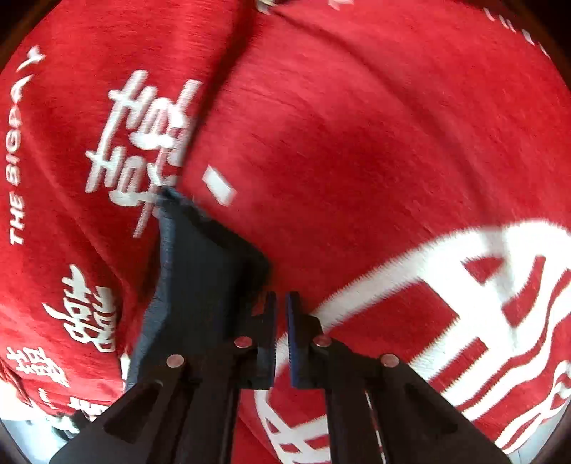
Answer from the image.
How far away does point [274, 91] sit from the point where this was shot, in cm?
~14.7 centimeters
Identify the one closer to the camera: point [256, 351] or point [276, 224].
point [256, 351]
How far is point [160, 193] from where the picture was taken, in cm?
~23.0 centimeters
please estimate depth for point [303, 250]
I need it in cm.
~12.8 centimeters
